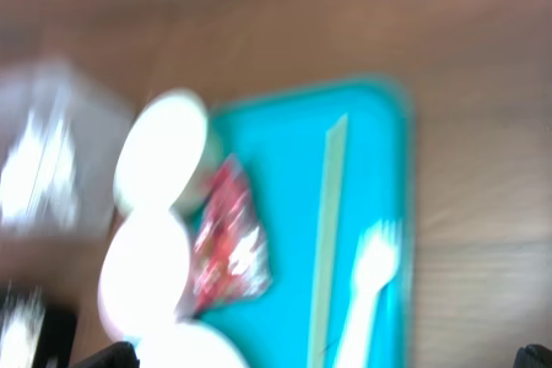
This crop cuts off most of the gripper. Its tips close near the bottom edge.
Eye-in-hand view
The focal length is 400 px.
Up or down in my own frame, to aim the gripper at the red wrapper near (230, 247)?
Move down.
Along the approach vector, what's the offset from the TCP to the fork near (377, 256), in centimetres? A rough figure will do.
Estimated 21 centimetres.
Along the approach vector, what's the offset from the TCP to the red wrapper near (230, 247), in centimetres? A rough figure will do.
Estimated 25 centimetres.
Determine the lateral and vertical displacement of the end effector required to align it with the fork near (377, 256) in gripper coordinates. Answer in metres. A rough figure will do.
It's 0.04 metres right and 0.09 metres down in the gripper's frame.
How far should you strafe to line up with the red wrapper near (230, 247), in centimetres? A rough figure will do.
9 centimetres left, approximately.
